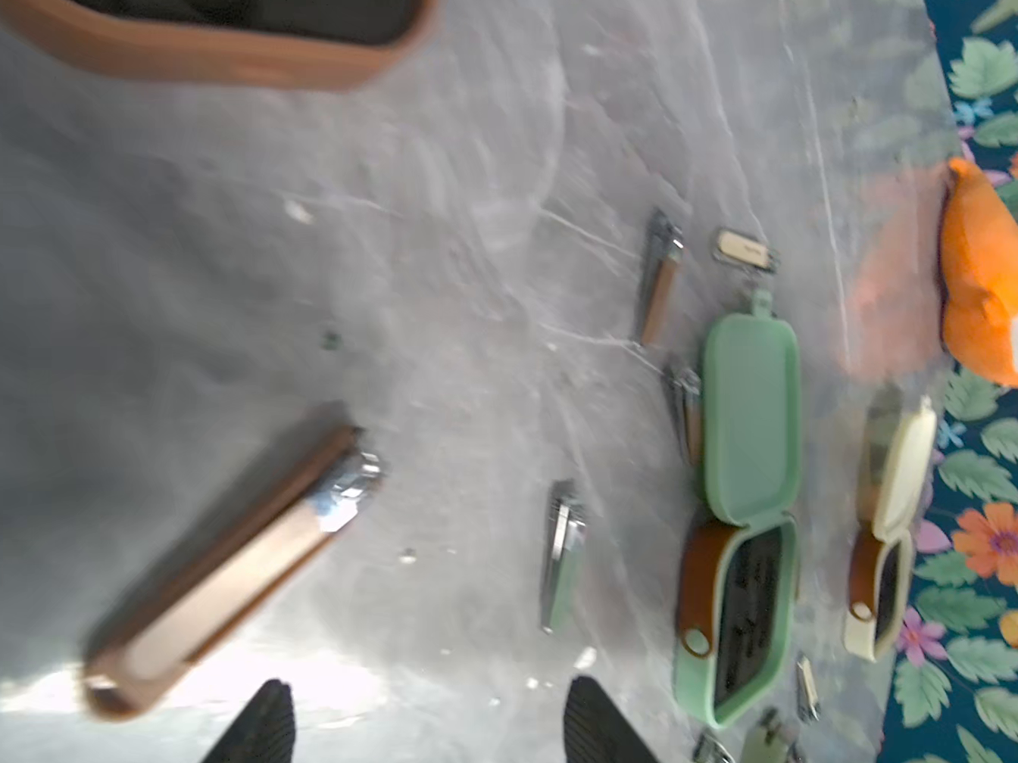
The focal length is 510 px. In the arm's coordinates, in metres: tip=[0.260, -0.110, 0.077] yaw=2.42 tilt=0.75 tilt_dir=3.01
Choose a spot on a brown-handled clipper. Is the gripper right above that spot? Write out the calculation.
Brown-handled clipper: pixel (259, 552)
Spot straight below the gripper: (302, 588)
Gap right in the picture ~ -0.015 m
Gap up in the picture ~ 0.016 m
Picture right, in the arm's axes = (cos(yaw), sin(yaw)) = (cos(2.42), sin(2.42)) = (-0.751, 0.661)
Picture up, in the arm's axes = (-sin(yaw), cos(yaw)) = (-0.661, -0.751)
Move = gap right * picture right + gap up * picture up = -0.015 * (-0.751, 0.661) + 0.016 * (-0.661, -0.751) = (0.001, -0.022) m
Target = tip + move = (0.260, -0.110) + (0.001, -0.022) = (0.261, -0.132) m
Distance to move = sqrt(0.001**2 + (-0.022)**2) = 0.022 m
Lined up (within 0.02 m)? 0.022 >= 0.02, so no
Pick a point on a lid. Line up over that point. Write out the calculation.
Lid: pixel (748, 357)
Spot straight below the gripper: (302, 588)
Gap right in the picture ~ 0.269 m
Gap up in the picture ~ 0.065 m
Picture right, in the arm's axes = (cos(yaw), sin(yaw)) = (cos(2.42), sin(2.42)) = (-0.751, 0.661)
Picture up, in the arm's axes = (-sin(yaw), cos(yaw)) = (-0.661, -0.751)
Move = gap right * picture right + gap up * picture up = 0.269 * (-0.751, 0.661) + 0.065 * (-0.661, -0.751) = (-0.245, 0.129) m
Target = tip + move = (0.260, -0.110) + (-0.245, 0.129) = (0.015, 0.019) m
Distance to move = sqrt((-0.245)**2 + 0.129**2) = 0.277 m
Lined up already (within 0.02 m)? 0.277 >= 0.02, so no
